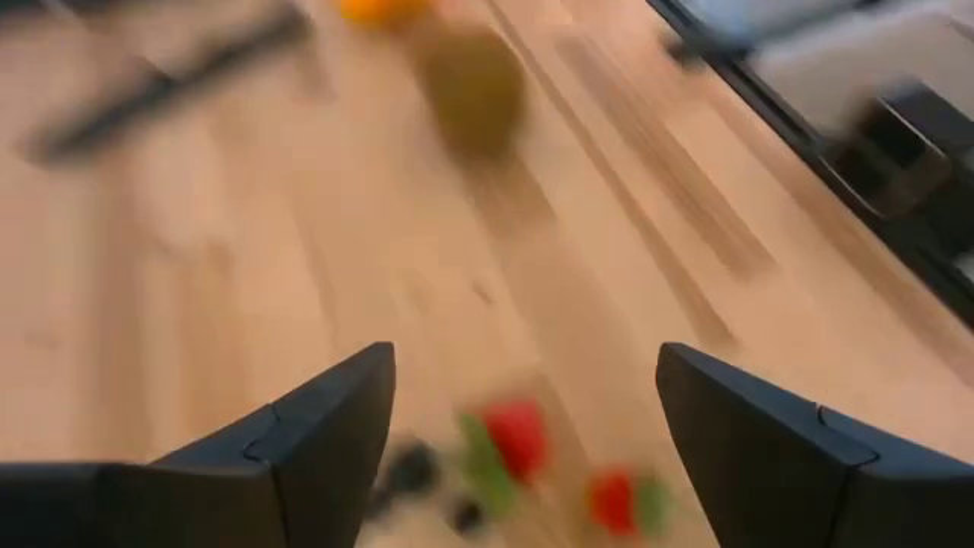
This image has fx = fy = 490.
gripper line to the kiwi at (472, 90), vertical (wrist cam) (millimeters):
60 up
fingertip plane to the kiwi at (472, 90) (millimeters):
190
L/R of the kiwi at (472, 90) w.r.t. gripper:
left
